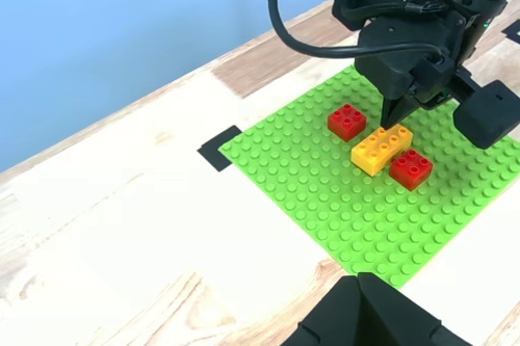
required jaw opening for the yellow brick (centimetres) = 3.4
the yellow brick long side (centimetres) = 6.6
